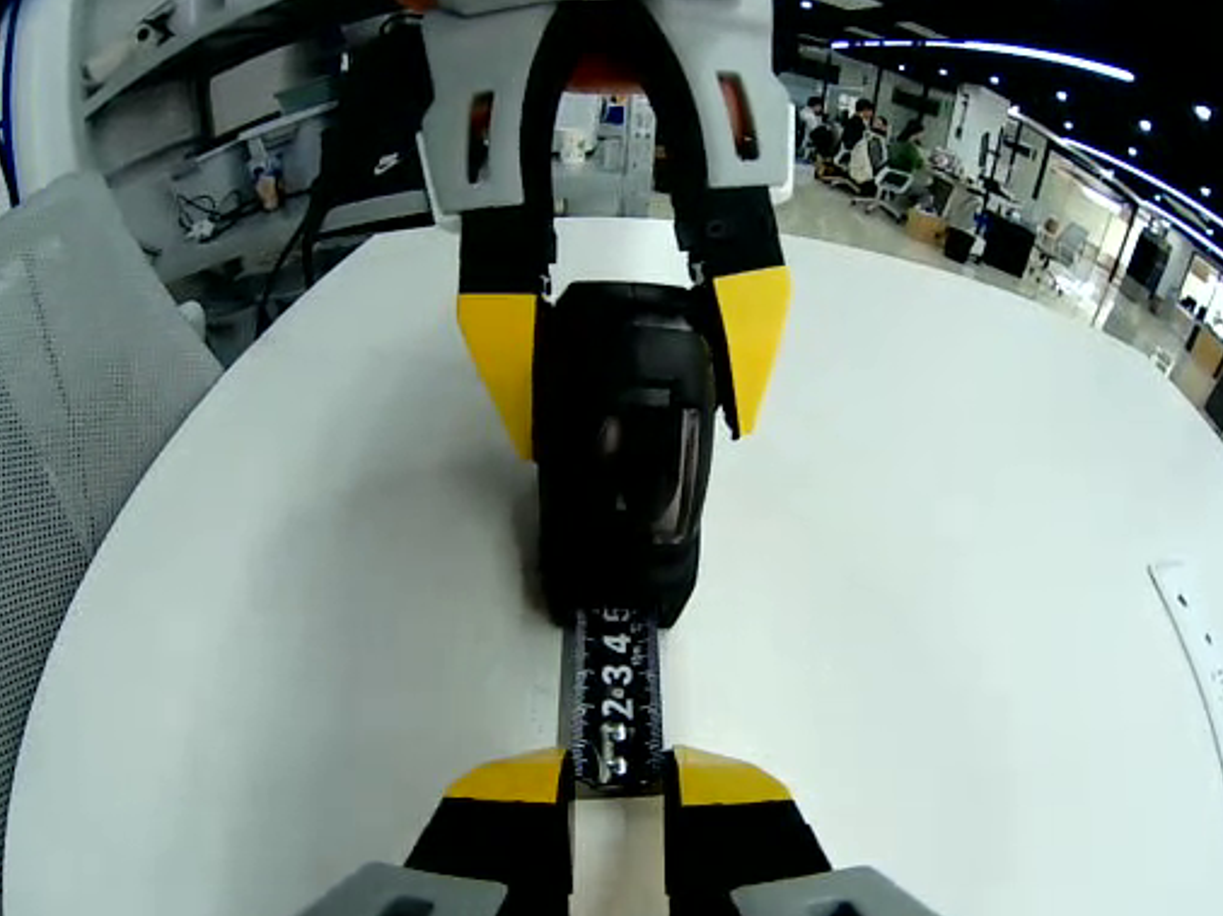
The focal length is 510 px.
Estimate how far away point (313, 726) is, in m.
0.129
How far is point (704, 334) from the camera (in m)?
0.130
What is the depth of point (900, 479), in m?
0.211
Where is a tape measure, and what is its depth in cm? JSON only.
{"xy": [612, 690], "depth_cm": 12.5}
